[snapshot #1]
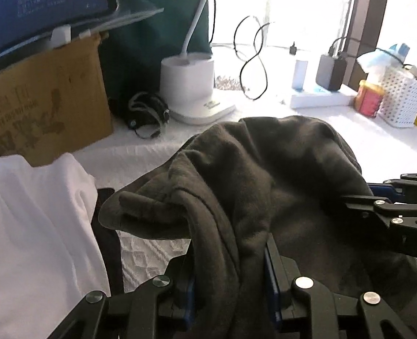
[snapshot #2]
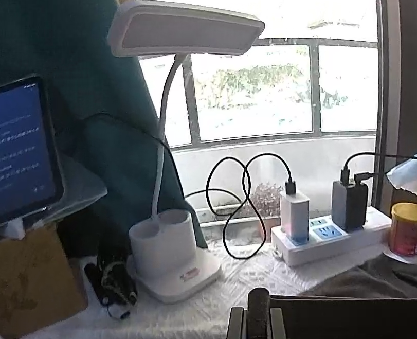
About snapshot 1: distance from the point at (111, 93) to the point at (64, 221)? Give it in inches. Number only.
9.5
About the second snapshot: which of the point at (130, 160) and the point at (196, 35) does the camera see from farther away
point at (130, 160)
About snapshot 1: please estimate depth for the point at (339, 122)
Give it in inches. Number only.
12.9
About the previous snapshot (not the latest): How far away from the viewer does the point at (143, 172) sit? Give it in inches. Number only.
8.8
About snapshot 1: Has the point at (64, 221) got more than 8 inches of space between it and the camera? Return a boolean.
False
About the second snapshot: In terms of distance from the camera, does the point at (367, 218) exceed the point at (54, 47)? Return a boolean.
True
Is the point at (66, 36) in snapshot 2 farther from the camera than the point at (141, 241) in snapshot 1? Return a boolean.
True
